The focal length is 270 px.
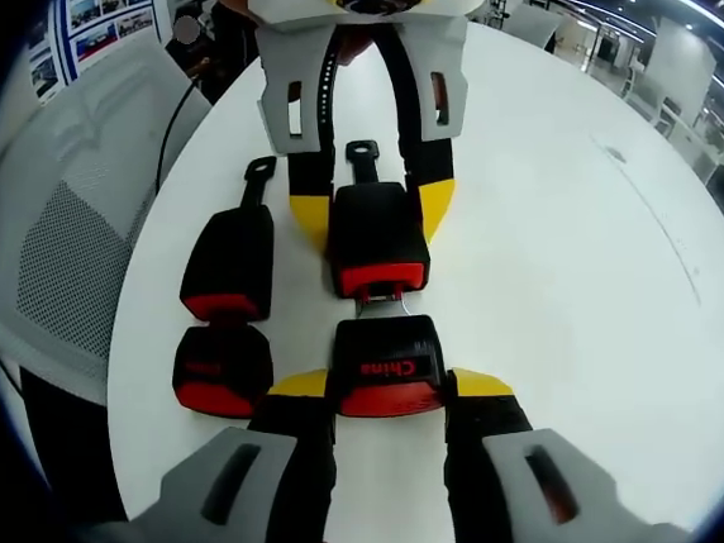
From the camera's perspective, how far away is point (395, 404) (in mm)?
103

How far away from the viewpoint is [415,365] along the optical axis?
109 mm

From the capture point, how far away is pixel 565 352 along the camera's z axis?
0.417 feet

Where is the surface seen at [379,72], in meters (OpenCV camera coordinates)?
(0.022, -0.312, 0.338)

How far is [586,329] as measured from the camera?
13.3cm

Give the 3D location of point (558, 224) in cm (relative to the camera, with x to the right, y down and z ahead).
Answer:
(16.5, -3.8, 18.0)

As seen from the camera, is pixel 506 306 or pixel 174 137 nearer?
pixel 506 306

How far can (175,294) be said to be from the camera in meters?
0.158

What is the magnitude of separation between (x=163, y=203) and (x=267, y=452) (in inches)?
10.31

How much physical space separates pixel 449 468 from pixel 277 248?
0.158 metres

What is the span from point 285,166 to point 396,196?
123 mm

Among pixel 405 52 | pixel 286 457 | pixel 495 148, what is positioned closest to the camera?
pixel 286 457

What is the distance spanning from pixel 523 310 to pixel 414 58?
0.151 meters

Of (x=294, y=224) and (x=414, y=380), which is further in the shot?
(x=294, y=224)

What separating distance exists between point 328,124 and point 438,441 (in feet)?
0.523

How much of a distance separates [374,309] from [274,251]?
0.261 feet

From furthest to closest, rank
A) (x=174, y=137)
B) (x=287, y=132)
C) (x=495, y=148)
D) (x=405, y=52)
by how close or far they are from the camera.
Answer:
(x=174, y=137) > (x=495, y=148) > (x=287, y=132) > (x=405, y=52)

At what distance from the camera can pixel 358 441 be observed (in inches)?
4.44

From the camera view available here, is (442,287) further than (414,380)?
Yes

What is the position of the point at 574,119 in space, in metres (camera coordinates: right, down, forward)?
(0.320, -0.229, 0.261)

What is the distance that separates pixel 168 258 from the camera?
17.4 centimetres

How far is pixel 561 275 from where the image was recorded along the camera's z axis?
0.156 metres

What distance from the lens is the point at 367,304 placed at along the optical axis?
14.2 cm
